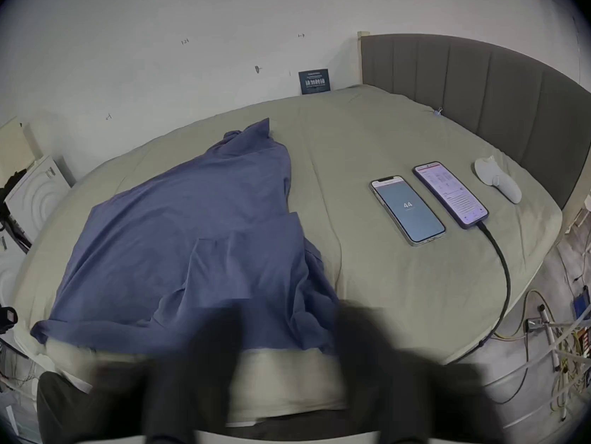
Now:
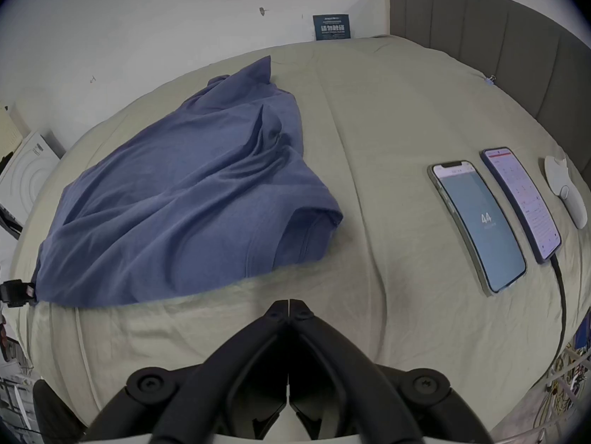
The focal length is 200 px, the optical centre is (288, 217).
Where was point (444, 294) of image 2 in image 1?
[377, 244]
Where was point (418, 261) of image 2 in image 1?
[360, 229]
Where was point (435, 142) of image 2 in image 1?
[376, 167]
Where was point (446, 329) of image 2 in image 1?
[382, 261]
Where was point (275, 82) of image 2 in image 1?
[272, 136]
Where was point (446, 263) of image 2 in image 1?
[378, 229]
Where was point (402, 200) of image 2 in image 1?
[350, 201]
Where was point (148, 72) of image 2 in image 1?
[161, 119]
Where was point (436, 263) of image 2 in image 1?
[371, 229]
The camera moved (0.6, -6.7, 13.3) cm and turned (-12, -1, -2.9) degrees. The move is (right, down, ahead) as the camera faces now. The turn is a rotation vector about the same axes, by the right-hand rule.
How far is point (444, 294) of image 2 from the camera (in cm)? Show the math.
Match in image 1: (377, 244)
Lens distortion: too large to triangulate
Depth by eye ≈ 11.0 cm
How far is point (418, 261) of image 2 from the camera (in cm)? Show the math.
Match in image 1: (360, 229)
Lens distortion: too large to triangulate
Depth by eye ≈ 12.7 cm
